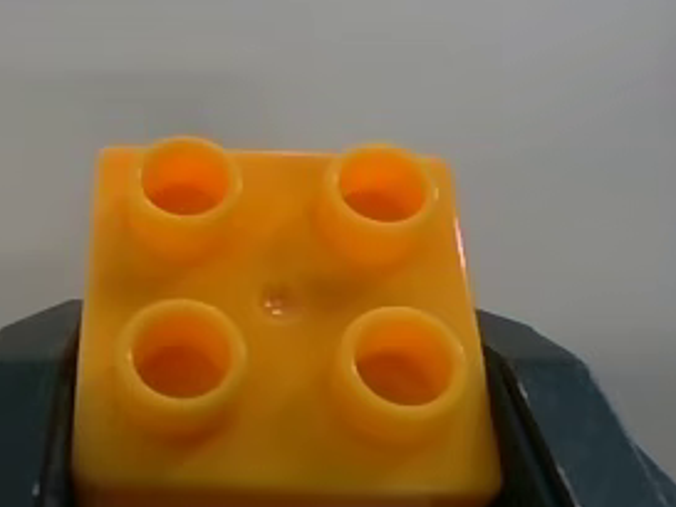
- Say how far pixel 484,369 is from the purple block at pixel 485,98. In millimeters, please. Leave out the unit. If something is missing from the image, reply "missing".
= missing
